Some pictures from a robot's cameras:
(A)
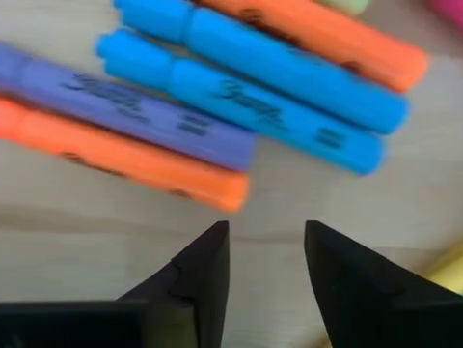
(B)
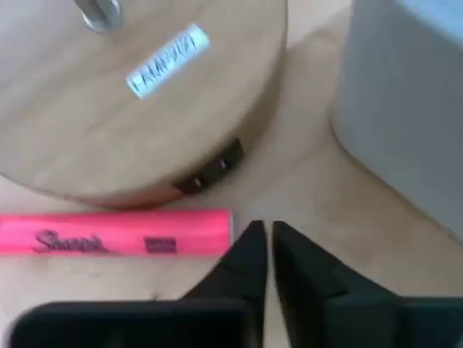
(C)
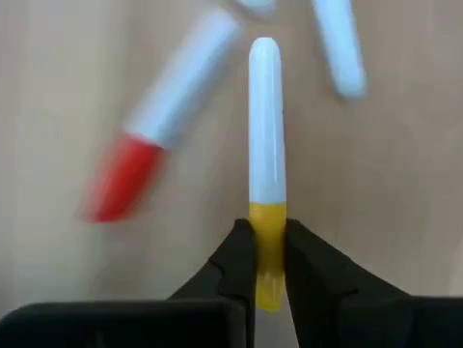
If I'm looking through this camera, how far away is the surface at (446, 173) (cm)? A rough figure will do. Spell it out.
Eleven centimetres
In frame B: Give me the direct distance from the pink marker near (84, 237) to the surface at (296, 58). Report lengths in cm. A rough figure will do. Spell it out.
Twelve centimetres
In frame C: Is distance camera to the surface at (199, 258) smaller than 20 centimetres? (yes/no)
Yes
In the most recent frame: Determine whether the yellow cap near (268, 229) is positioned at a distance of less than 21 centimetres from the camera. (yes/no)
Yes
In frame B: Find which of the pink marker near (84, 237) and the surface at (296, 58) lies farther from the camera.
The surface at (296, 58)
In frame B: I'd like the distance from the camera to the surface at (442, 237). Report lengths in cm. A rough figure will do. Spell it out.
Eleven centimetres
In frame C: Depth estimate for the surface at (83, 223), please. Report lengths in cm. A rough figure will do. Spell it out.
Twelve centimetres
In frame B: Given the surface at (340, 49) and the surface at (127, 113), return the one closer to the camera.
The surface at (127, 113)
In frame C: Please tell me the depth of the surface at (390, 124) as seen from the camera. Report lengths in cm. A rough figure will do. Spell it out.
Eleven centimetres
